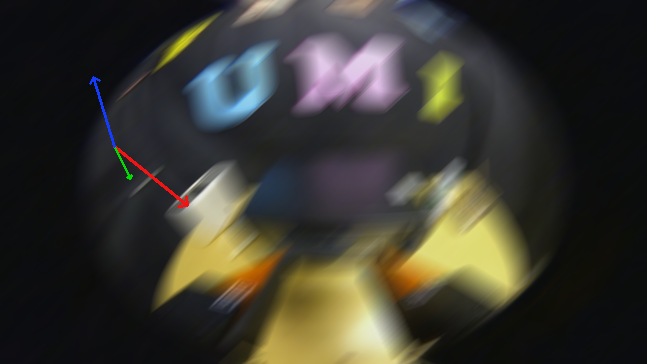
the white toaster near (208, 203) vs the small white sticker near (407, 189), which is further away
The white toaster

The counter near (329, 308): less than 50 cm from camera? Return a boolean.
True

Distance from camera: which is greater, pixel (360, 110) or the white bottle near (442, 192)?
Pixel (360, 110)

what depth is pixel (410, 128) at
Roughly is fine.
Approximately 63 cm

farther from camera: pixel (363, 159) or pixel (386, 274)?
Pixel (363, 159)

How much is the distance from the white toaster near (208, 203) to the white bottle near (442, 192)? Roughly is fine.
Approximately 61 cm

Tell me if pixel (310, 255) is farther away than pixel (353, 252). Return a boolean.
False

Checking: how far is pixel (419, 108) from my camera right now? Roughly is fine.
Approximately 58 cm

